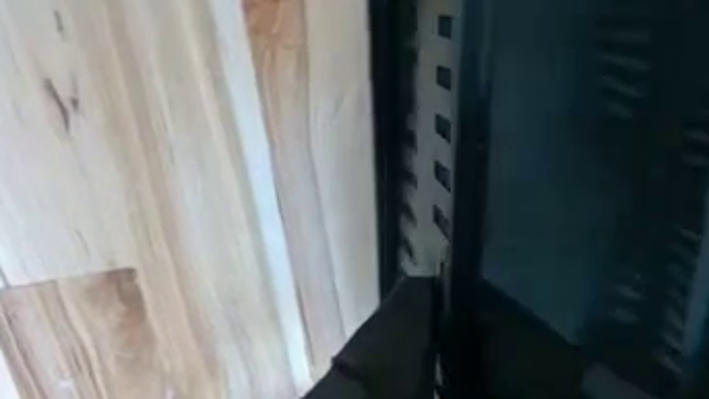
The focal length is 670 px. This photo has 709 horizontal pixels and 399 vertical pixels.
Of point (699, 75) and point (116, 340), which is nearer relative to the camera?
point (699, 75)

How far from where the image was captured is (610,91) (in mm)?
185

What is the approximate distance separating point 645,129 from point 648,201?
0.023 meters

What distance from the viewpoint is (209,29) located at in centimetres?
17.7

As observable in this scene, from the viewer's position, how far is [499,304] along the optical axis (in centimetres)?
9.2

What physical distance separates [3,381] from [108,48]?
110mm

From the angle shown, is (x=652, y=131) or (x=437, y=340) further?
(x=652, y=131)

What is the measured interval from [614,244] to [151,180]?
0.139 m

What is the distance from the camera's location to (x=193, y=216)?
19.6 cm

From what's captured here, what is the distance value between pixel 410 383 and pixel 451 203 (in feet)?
0.084

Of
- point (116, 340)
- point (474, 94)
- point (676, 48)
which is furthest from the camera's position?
point (116, 340)

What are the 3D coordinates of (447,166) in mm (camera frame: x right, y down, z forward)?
(12, -4, 86)

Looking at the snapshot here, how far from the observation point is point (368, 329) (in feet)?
0.275

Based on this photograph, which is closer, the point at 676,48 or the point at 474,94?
the point at 474,94

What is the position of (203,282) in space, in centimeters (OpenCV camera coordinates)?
(-4.5, 2.5, 20.5)

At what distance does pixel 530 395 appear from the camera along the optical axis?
67mm

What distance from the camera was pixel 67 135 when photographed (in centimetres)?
18.3

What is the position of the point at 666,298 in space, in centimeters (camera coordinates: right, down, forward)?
(10.0, 3.2, 20.8)

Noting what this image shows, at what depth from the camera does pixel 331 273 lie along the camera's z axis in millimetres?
209

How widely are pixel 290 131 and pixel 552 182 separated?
0.078 metres

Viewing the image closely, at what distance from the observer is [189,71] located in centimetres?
18.0

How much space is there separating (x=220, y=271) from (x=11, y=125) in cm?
6.9

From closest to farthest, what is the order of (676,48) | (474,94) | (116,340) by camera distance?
(474,94)
(676,48)
(116,340)
